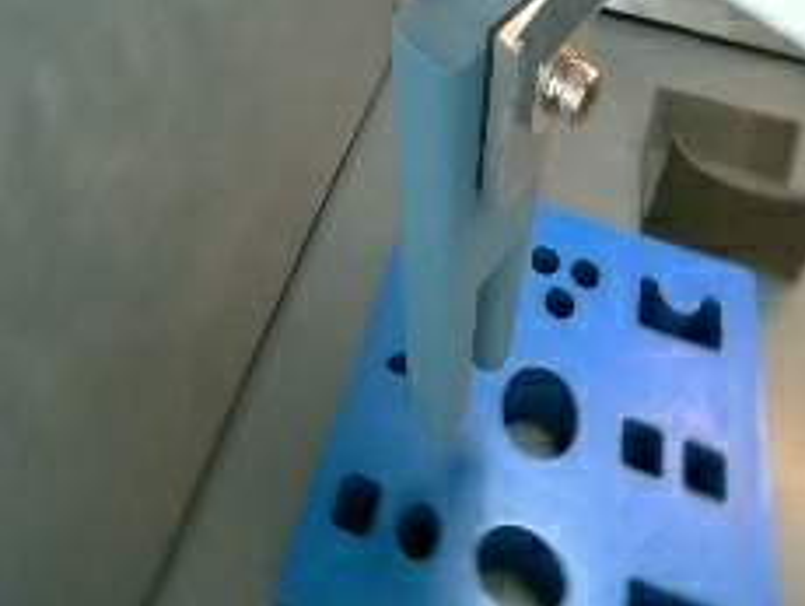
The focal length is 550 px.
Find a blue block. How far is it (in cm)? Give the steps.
Location: (610, 481)
Edge pixels: (327, 451), (764, 451)
Apparent size = 764 − 327 = 437 px
True size ≈ 23.5 cm
Distance = focal length × true size / apparent size = 550 × 23.5 / 437 = 29.6 cm
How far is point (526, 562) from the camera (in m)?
0.291
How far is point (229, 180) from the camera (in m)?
0.374
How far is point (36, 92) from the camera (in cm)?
29.2
